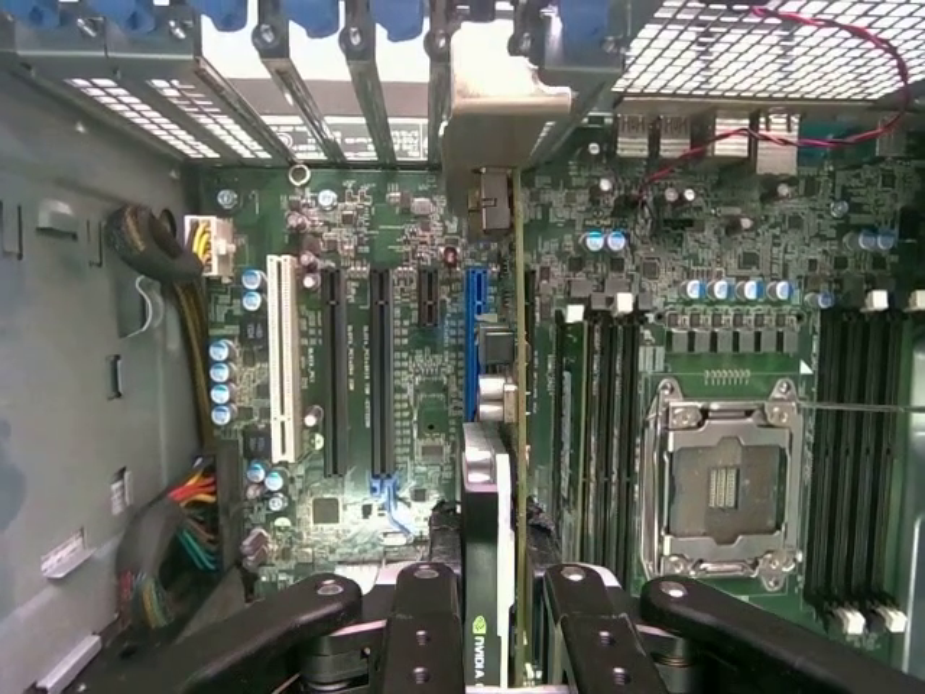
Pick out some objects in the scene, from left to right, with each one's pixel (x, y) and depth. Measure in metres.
1. silver capacitor: [276, 503], 0.250 m
2. white PCI slot: [282, 279], 0.230 m
3. black PCIe slot: [333, 281], 0.235 m
4. black PCIe slot: [380, 328], 0.242 m
5. black RAM slot: [428, 279], 0.237 m
6. blue PCIe slot: [476, 288], 0.243 m
7. black PCIe slot: [558, 460], 0.256 m
8. black RAM slot: [606, 407], 0.254 m
9. black RAM slot: [626, 330], 0.249 m
10. green computer motherboard: [716, 370], 0.259 m
11. silver CPU socket: [721, 480], 0.262 m

